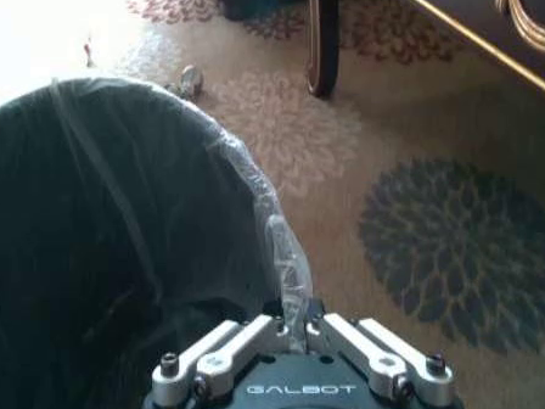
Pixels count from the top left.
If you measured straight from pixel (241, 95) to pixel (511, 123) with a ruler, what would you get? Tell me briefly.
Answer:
About 659 mm.
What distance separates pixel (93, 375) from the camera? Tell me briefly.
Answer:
Looks like 263 mm.
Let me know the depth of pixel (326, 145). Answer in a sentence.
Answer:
It's 899 mm away.
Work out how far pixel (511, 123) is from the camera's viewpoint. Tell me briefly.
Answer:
Depth: 927 mm.
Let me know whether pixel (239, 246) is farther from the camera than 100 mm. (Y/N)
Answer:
Y.
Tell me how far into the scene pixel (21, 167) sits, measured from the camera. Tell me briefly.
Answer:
Estimated at 224 mm.
